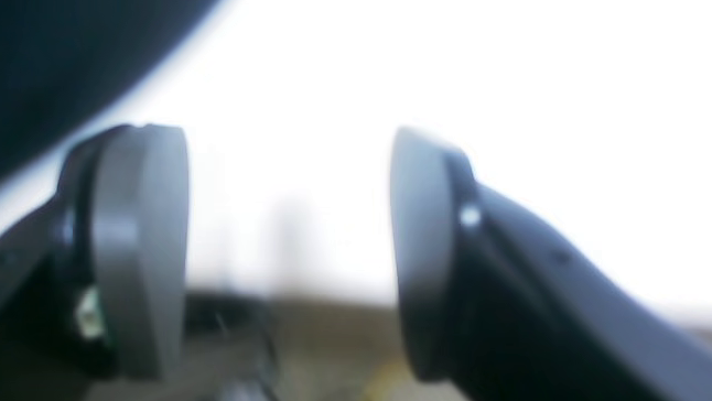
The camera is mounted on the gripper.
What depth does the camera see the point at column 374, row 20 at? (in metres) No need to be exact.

The point at column 374, row 20 sits about 0.18 metres away.

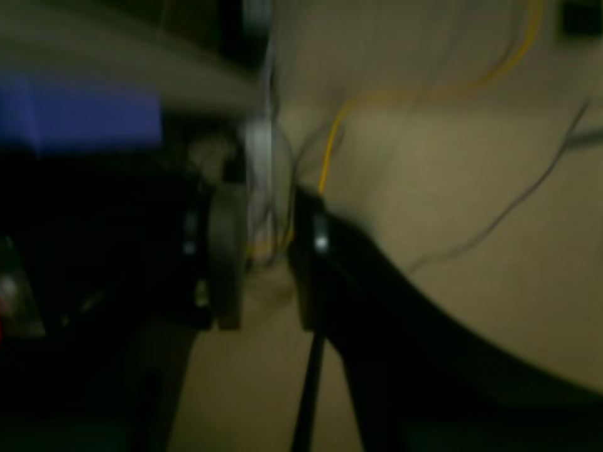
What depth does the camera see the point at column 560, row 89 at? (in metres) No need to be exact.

The point at column 560, row 89 sits about 0.61 metres away.

